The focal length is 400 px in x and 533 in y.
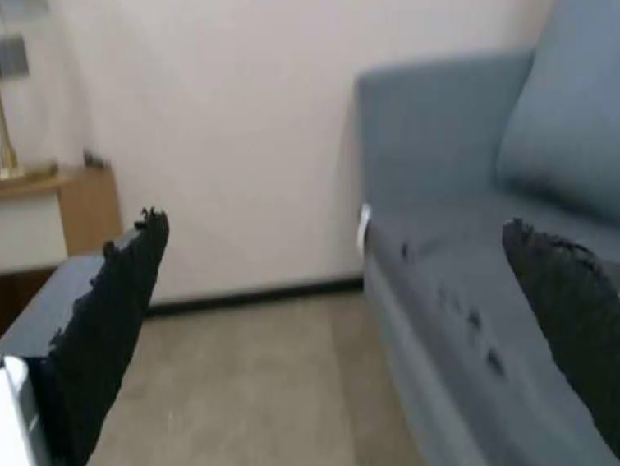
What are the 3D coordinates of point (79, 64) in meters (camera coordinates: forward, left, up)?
(1.280, 0.753, 0.413)

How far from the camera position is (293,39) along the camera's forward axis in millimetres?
1303

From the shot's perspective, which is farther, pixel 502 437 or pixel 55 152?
pixel 55 152

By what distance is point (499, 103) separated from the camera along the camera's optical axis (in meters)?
1.181

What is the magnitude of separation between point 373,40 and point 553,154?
2.064 ft

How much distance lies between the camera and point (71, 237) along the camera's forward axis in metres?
1.064

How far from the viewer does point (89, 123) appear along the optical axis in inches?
51.77

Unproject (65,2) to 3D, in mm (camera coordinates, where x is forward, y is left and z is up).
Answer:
(1243, 778, 551)

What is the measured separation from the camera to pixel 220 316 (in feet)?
4.675

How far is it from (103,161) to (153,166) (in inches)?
6.11

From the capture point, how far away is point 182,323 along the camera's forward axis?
1.402 meters

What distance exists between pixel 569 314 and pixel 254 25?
1325 millimetres

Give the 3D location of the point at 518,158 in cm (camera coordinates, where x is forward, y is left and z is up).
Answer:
(104.7, -54.1, 14.6)

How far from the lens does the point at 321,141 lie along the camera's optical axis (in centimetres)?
136.8

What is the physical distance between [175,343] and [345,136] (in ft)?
2.497

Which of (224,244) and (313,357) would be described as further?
(224,244)

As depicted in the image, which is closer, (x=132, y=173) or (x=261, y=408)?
(x=261, y=408)

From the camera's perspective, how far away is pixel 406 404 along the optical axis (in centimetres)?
78.7

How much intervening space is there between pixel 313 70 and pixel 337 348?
2.226 feet

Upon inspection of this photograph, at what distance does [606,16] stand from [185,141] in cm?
116.6

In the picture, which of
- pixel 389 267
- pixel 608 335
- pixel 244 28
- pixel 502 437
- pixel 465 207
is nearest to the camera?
pixel 608 335

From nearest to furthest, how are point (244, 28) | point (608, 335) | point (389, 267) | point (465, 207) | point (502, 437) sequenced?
point (608, 335), point (502, 437), point (389, 267), point (465, 207), point (244, 28)

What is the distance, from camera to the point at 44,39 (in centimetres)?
126.0
